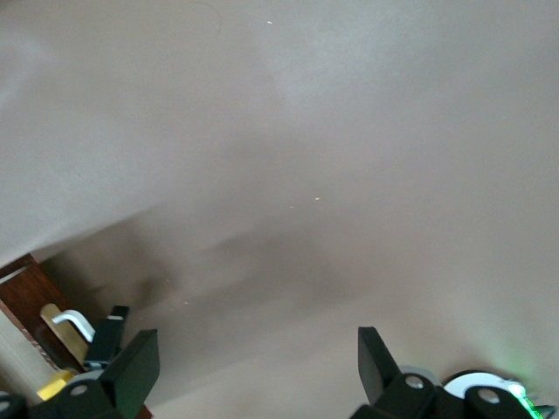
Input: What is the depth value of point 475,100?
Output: 514 millimetres
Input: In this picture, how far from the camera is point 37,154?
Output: 554 millimetres
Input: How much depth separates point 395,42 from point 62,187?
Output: 78 millimetres
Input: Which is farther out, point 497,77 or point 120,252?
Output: point 120,252
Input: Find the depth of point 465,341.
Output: 650 millimetres
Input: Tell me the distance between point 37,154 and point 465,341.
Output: 840 millimetres
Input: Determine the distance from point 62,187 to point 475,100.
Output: 685 millimetres
